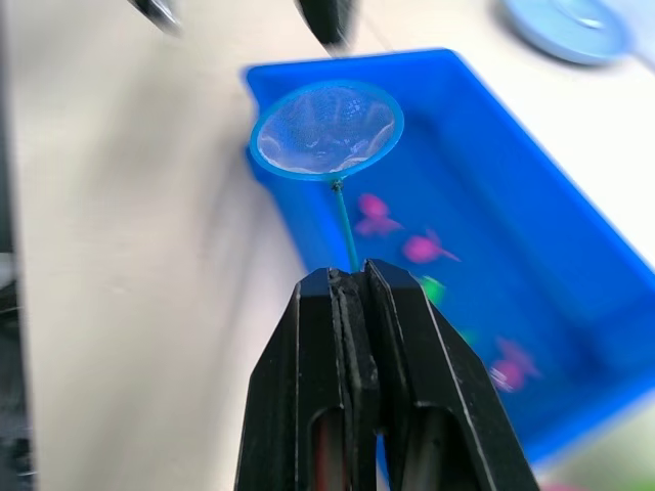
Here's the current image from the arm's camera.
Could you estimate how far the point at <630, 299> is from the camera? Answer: Approx. 250mm
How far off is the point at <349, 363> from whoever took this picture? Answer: Approx. 63mm
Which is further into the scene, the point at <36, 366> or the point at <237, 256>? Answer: The point at <237, 256>
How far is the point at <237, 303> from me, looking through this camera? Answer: Approx. 265mm
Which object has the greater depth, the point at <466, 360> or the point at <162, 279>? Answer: The point at <162, 279>
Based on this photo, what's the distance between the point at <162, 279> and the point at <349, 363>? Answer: Approx. 231mm
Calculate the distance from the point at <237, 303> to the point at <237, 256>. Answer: Approx. 35mm
